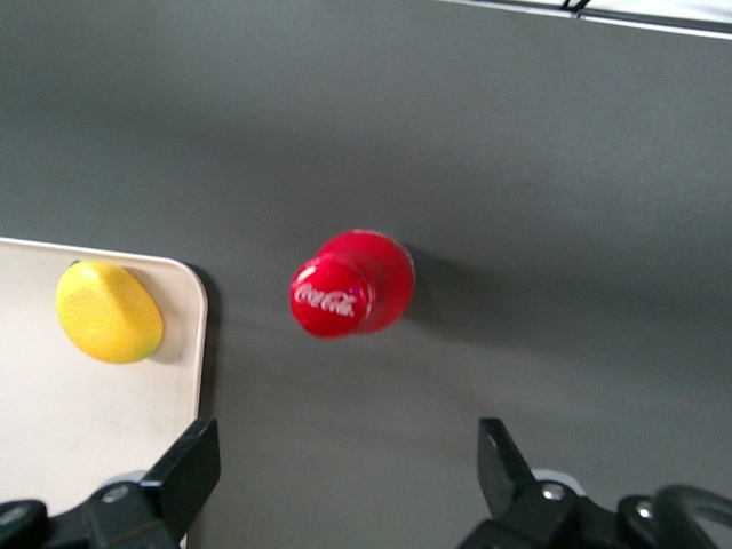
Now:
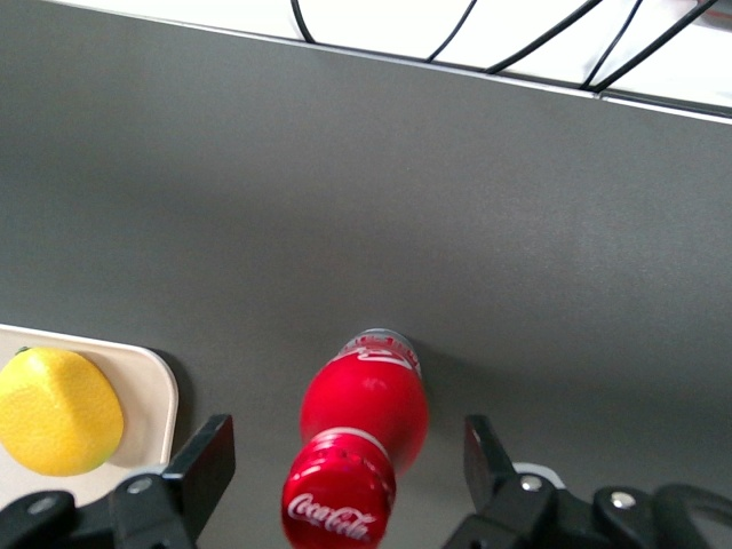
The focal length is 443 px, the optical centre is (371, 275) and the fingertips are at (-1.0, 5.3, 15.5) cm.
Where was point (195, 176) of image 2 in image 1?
[209, 109]
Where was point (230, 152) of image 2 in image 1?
[240, 85]
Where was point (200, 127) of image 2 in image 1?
[212, 63]
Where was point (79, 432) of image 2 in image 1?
[128, 325]
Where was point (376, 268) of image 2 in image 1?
[375, 183]
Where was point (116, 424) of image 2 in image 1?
[157, 323]
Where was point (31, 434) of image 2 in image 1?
[90, 326]
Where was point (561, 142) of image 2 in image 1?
[540, 61]
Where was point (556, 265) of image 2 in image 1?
[536, 175]
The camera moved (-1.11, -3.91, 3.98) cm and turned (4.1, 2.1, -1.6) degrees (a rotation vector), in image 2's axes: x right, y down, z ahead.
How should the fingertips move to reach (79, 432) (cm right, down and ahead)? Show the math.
In image 1: (128, 325)
Lens distortion: small
Without the rotation = (128, 325) rotated by (-4.1, -2.1, 1.6) degrees = (102, 352)
Shift in y = 352 - 432 = -80 px
Pixels from centre = 352 - 275 = 77 px
Depth = (focal length × move down - pixels from centre × move ahead) / shift = (443 × (-3.91) - 77 × 3.98) / (-80) = (-1732.13 - 306.46) / (-80) = -2038.59 / (-80) = 25.5 cm
Right of the camera ≈ -17.1 cm
Down from the camera ≈ 9.2 cm
From the fingertips = (right, down, depth) - fingertips = (-17.1, 9.2, 25.5) - (-1.0, 5.3, 15.5) = (-16.1, 3.9, 10.0) cm
Between the fingers? no
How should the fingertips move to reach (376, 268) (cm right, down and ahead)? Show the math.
In image 1: (375, 183)
Lens distortion: small
Without the rotation = (375, 183) rotated by (-4.1, -2.1, 1.6) degrees = (361, 216)
Shift in y = 216 - 268 = -52 px
Pixels from centre = 216 - 275 = -59 px
Depth = (focal length × move down - pixels from centre × move ahead) / shift = (443 × (-3.91) - (-59) × 3.98) / (-52) = (-1732.13 - (-234.82)) / (-52) = -1497.31 / (-52) = 28.8 cm
Right of the camera = (x - centre x) × depth / focal length = (376 - 371) × 28.8 / 443 = 0.3 cm
Down from the camera = (y - centre y) × depth / focal length = (268 - 275) × 28.8 / 443 = -0.5 cm
From the fingertips = (right, down, depth) - fingertips = (0.3, -0.5, 28.8) - (-1.0, 5.3, 15.5) = (1.3, -5.8, 13.3) cm
Between the fingers? no
